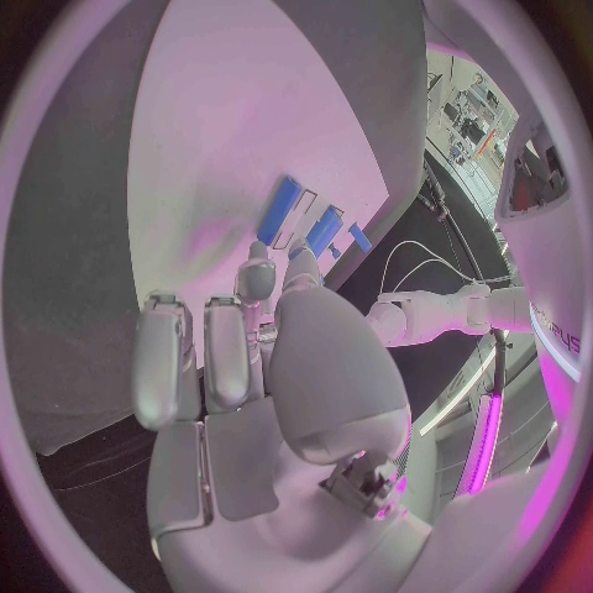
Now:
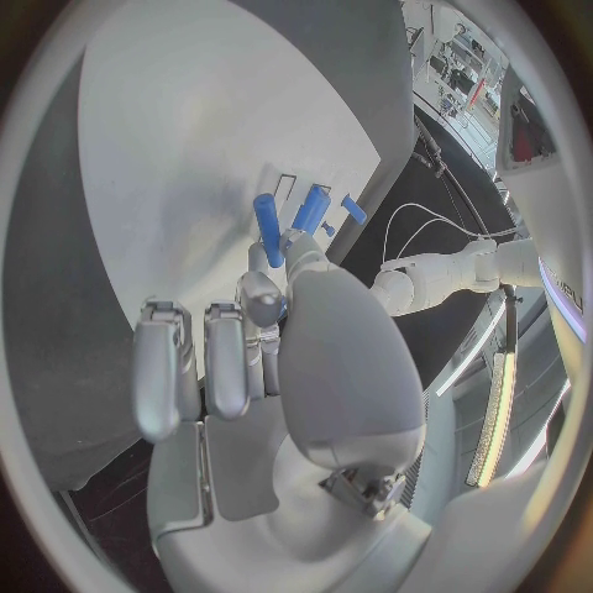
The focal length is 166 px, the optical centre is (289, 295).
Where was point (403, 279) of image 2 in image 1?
[397, 313]
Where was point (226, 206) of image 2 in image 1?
[248, 206]
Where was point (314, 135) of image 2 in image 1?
[336, 159]
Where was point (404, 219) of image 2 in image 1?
[403, 256]
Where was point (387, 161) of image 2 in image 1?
[394, 197]
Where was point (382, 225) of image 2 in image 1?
[382, 259]
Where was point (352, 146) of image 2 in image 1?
[367, 177]
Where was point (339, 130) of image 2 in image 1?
[358, 159]
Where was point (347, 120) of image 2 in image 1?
[366, 151]
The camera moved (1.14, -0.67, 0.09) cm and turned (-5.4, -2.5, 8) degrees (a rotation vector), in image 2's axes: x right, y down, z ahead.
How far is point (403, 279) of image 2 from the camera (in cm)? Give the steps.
In image 1: (397, 313)
Lens distortion: too large to triangulate
Estimated depth: about 31.4 cm
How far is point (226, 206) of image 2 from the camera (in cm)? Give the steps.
In image 1: (248, 206)
Lens distortion: too large to triangulate
Estimated depth: about 10.3 cm
